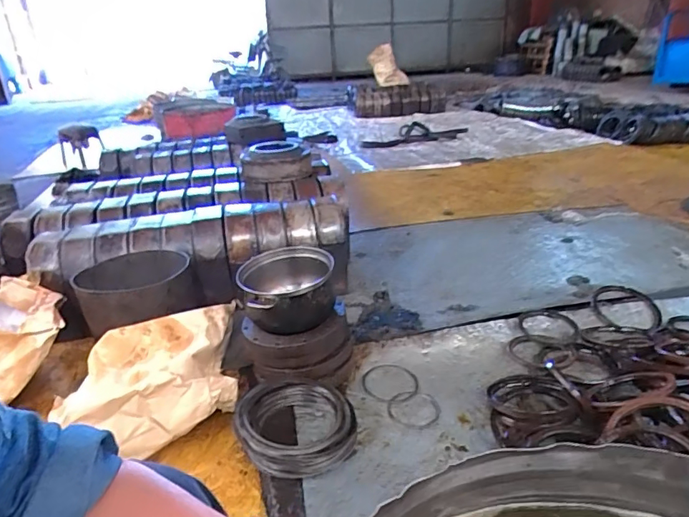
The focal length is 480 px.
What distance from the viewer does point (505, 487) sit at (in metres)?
0.513

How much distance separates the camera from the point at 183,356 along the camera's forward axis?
1.007 metres

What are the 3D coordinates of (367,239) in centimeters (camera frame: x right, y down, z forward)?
(9.1, -7.6, 192.8)

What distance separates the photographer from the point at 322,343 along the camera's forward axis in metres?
1.019

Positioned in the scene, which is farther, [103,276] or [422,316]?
[422,316]

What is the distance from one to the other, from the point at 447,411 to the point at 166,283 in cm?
70.6

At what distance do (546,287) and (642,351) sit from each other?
0.475m

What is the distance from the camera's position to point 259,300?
1.014 m

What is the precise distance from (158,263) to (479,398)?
0.872m

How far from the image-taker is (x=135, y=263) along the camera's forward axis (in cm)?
129.1

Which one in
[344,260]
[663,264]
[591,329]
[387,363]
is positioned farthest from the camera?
[663,264]

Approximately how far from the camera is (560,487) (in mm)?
517

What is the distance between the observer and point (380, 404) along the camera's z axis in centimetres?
104.4

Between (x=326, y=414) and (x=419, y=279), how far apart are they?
678 mm

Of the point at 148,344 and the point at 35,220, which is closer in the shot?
the point at 148,344

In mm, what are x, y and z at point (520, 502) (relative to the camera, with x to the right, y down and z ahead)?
(192, 267, 527)

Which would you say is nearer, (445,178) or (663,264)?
(663,264)

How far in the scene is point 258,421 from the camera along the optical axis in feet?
3.227

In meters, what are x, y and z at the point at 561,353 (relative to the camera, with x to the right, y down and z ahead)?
(0.540, 0.235, 1.199)

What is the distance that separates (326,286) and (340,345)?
137mm

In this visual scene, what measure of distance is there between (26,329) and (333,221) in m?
0.830

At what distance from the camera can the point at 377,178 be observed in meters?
2.889

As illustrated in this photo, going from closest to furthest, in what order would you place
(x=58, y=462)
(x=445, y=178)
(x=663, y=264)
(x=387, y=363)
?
(x=58, y=462) → (x=387, y=363) → (x=663, y=264) → (x=445, y=178)
